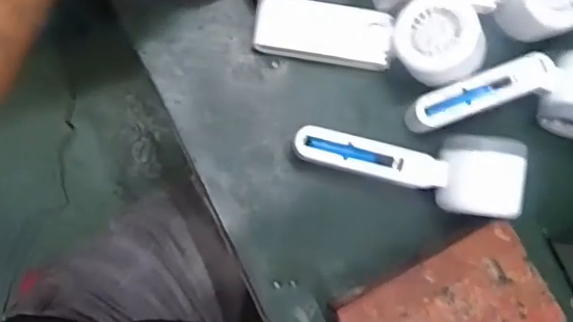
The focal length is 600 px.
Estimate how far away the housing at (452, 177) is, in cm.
45.0
